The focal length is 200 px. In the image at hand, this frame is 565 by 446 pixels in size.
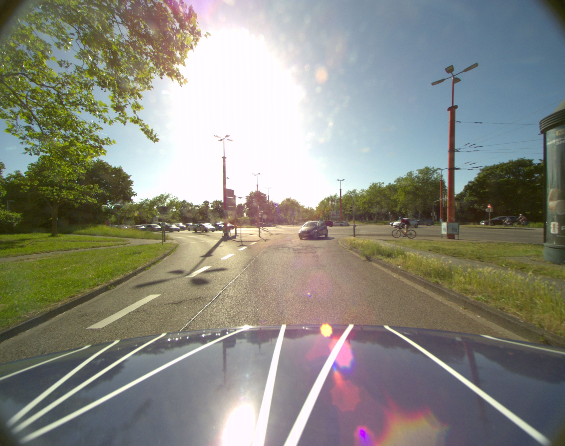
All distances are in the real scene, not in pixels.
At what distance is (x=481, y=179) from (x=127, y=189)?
72234 mm

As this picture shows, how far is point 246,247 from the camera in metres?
13.7

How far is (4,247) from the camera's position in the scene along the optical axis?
41.4ft

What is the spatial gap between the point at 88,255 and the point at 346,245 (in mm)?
14531

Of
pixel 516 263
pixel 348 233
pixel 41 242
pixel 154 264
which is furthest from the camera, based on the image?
pixel 348 233

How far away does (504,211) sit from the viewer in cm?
4495

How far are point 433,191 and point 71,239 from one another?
7574cm

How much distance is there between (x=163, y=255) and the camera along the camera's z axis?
1044cm

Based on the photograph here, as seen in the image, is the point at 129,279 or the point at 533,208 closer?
the point at 129,279

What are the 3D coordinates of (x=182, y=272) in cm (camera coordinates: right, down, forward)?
(-359, 180, 721)

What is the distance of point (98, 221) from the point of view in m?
30.7

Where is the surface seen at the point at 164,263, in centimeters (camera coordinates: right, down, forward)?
(-546, 187, 929)

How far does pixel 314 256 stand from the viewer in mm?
9470

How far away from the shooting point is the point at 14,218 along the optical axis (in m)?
19.5

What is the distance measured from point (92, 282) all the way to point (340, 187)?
54493 mm

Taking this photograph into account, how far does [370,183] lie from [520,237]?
2082 inches

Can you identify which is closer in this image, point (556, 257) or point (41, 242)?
point (556, 257)

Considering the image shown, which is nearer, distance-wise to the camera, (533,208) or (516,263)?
(516,263)

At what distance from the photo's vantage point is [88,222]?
97.1ft

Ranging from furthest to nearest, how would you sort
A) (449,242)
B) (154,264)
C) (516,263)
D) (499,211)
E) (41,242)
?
1. (499,211)
2. (41,242)
3. (449,242)
4. (154,264)
5. (516,263)

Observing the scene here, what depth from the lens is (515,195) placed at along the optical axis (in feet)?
138

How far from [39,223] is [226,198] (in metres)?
24.9

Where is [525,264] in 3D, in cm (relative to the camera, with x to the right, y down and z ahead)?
(775, 133, 626)
